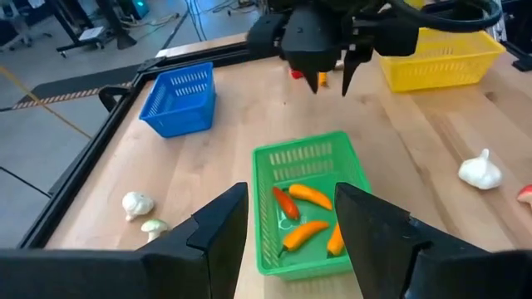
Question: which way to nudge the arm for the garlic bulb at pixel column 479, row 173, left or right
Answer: right

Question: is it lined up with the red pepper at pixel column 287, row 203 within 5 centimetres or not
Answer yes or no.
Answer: no

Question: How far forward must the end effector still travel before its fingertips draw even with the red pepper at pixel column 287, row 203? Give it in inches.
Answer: 7 inches

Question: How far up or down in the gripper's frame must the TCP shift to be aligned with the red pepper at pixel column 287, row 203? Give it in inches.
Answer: down 4 inches

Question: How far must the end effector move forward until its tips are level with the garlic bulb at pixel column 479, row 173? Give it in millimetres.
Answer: 158 millimetres

